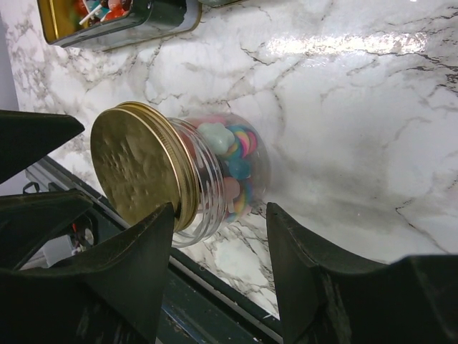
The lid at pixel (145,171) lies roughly 0.05 m from the fingertips.
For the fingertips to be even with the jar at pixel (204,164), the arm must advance 0.02 m.
